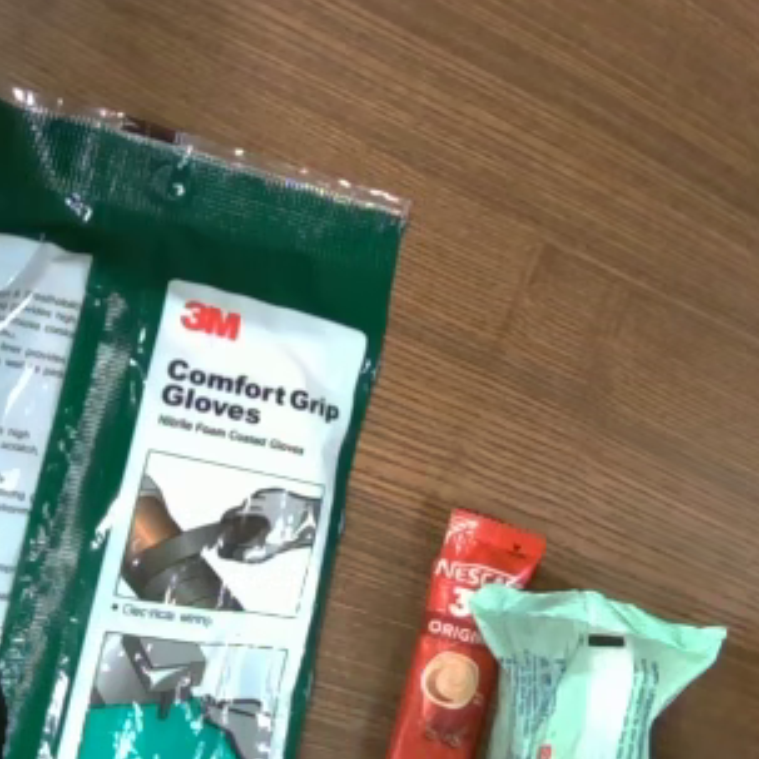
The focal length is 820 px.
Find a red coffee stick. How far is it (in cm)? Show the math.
Pixel: (489, 549)
Edges: (409, 677), (490, 703)
Apparent size = sqrt((490 - 409)^2 + (703 - 677)^2) = 85 px
Real size: about 2.5 cm
Depth = focal length * real size / apparent size = 820 * 2.5 / 85 = 24.1 cm
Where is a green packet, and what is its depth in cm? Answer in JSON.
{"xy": [106, 351], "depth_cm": 21.2}
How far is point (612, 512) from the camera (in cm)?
27.9
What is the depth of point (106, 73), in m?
0.230
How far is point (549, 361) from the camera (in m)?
0.273
